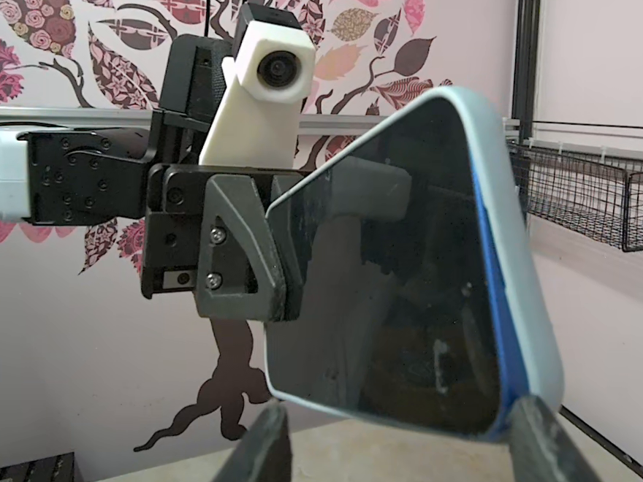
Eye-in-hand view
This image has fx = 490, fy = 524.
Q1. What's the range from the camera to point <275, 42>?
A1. Approx. 23.0cm

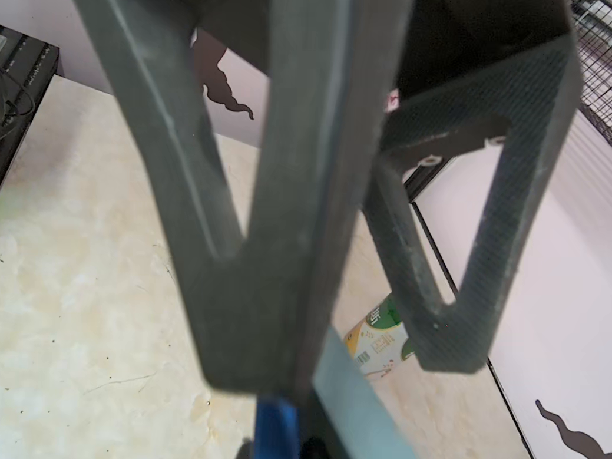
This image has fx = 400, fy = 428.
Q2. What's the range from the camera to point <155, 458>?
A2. Approx. 32.5cm

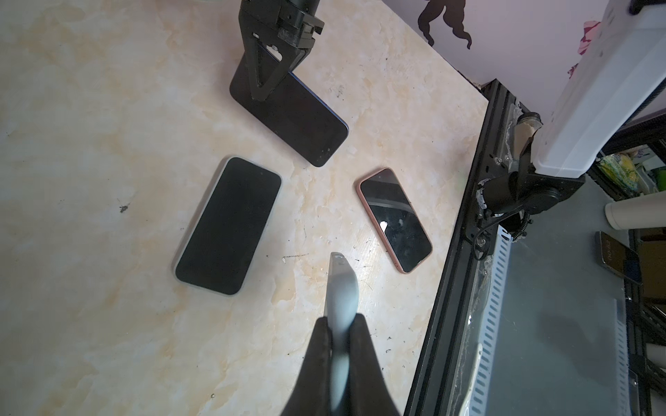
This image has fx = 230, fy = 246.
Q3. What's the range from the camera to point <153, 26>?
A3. Approx. 30.9cm

